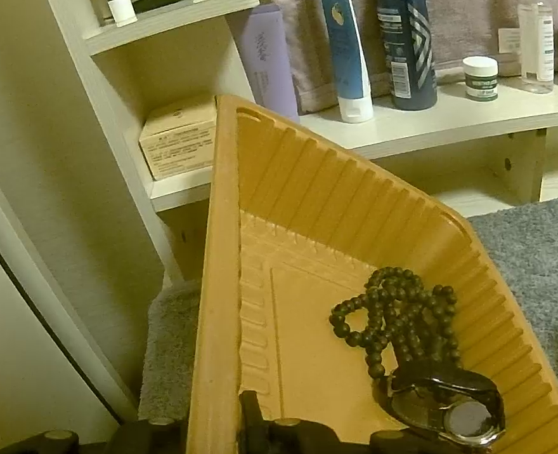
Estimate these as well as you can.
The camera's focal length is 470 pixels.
From this vantage point, how far off is the wristwatch @ column 448, row 409? Report lengths in mm. Answer in JSON.
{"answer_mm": 223}
From this vantage point, how far off is the white shelf @ column 493, row 117? Report lengths in mm. Answer in JSON.
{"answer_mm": 351}
From this vantage point, how far off is the corner shelf @ column 163, row 22? Report lengths in mm. Answer in JSON.
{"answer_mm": 279}
From this vantage point, how far off is the spot at column 519, row 208? Report lengths in mm. Answer in JSON.
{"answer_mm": 395}
From this vantage point, how far off is the orange tray @ column 302, row 187? Report lengths in mm. Answer in JSON.
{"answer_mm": 321}
From this vantage point, how far off is the spot at column 109, row 260? Report lengths in mm. Answer in JSON.
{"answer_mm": 494}
Depth to the spot at column 60, row 181, please. Report lengths in mm. Answer in JSON.
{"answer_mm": 431}
closer to camera: the spot at column 503, row 407 or the spot at column 354, row 234? Answer in JSON.
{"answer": "spot at column 503, row 407"}
